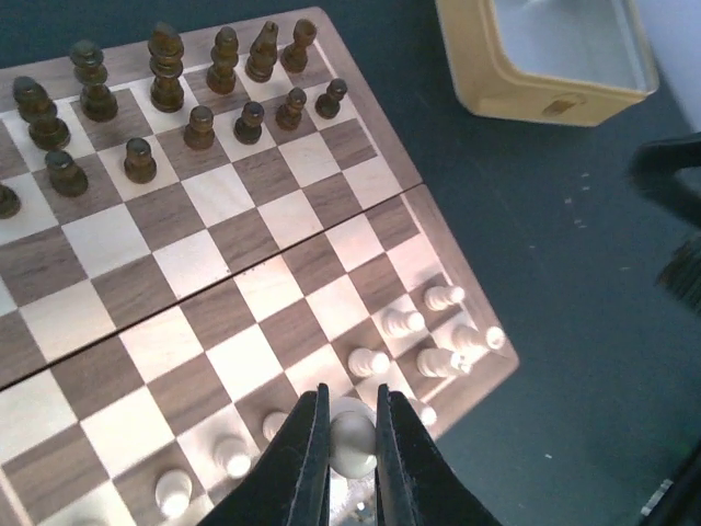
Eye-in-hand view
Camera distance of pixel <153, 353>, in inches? Close to 8.2 in.
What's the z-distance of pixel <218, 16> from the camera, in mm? Its depth is about 290 mm.
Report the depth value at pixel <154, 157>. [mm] Maybe 230 mm.
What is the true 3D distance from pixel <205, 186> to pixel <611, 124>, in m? I get 0.419 m.
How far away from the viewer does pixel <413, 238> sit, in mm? 282 mm from the camera.
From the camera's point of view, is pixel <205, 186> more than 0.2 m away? yes
